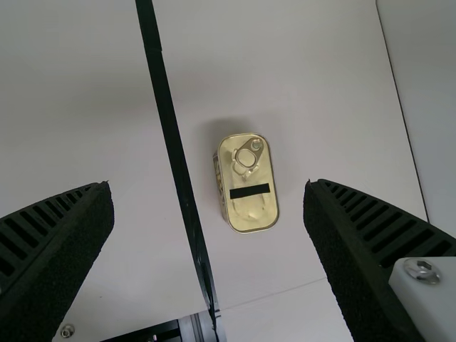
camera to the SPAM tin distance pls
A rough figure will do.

approximately 0.29 meters

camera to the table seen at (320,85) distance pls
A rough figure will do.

approximately 0.36 meters

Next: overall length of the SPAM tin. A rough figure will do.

approximately 0.10 meters

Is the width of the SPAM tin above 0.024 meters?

yep

